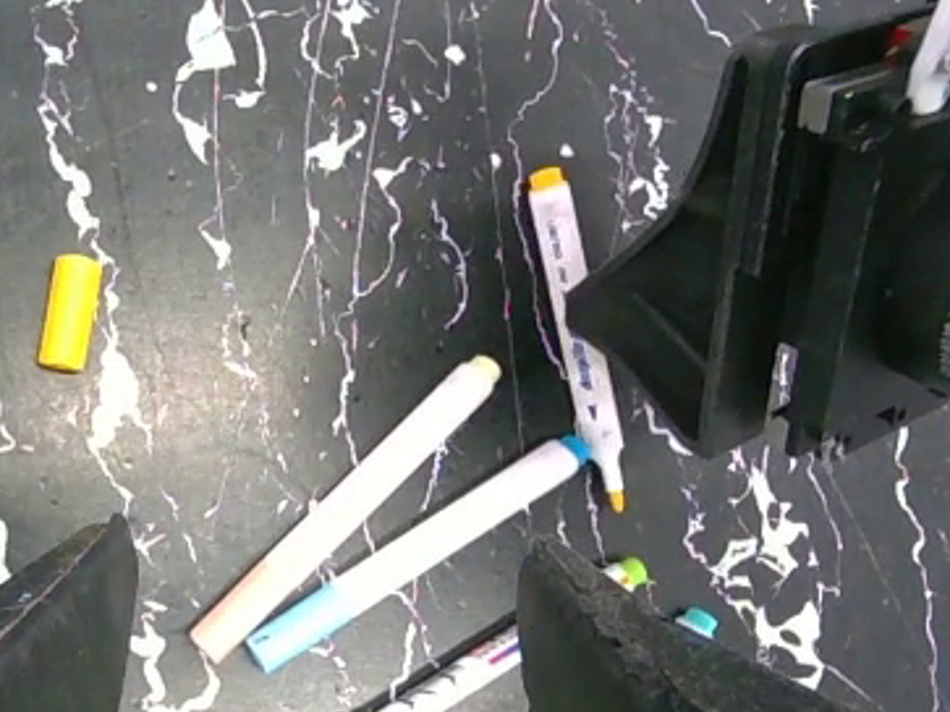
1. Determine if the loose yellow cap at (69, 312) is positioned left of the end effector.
Yes.
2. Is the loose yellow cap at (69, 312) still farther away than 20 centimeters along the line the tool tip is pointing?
No.
